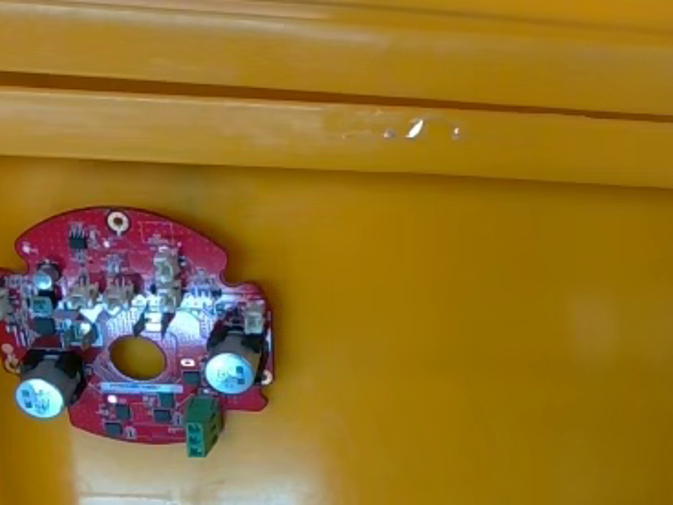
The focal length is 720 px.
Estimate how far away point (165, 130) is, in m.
0.160
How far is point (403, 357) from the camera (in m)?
0.254
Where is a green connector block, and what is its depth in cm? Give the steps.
Position in the image: (202, 423)
Opposite edges: (202, 396), (202, 456)
Span in the image = 456 − 396 = 60 px
Real span ≈ 2.0 cm
Distance from the camera = focal length × real span ÷ span in the image = 720 × 2.0 ÷ 60 = 24.0 cm
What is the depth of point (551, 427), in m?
0.267
